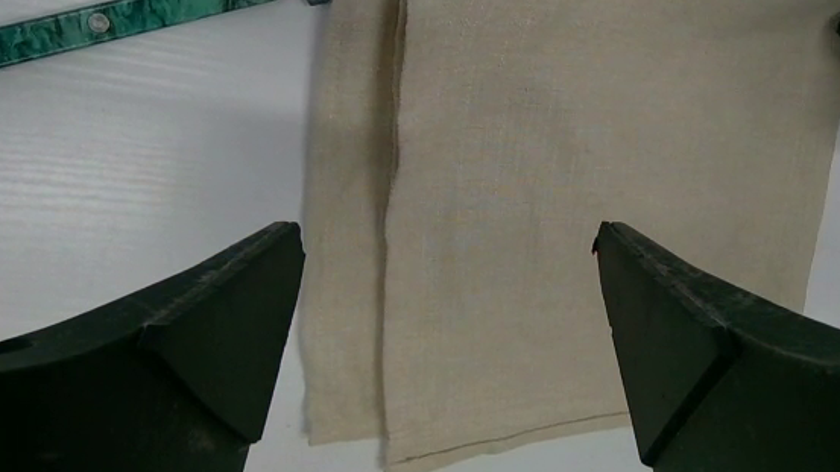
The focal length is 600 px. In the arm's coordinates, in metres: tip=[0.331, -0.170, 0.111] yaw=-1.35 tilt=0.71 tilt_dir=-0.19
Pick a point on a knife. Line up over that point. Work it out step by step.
Knife: at (81, 28)
Going straight down, the gripper lands at: (378, 151)
Gap right in the image ≈ -0.098 m
Gap up in the image ≈ 0.051 m
Image right, in the arm's axes = (cos(yaw), sin(yaw)) = (cos(-1.35), sin(-1.35)) = (0.219, -0.976)
Image up, in the arm's axes = (-sin(yaw), cos(yaw)) = (0.976, 0.219)
Move = gap right × image right + gap up × image up = -0.098 × (0.219, -0.976) + 0.051 × (0.976, 0.219) = (0.028, 0.107) m
Target = tip + move = (0.331, -0.170) + (0.028, 0.107) = (0.359, -0.063) m
Length of the move = √(0.028² + 0.107²) = 0.111 m
Lined up already (within 0.02 m)? 0.111 ≥ 0.02, so no
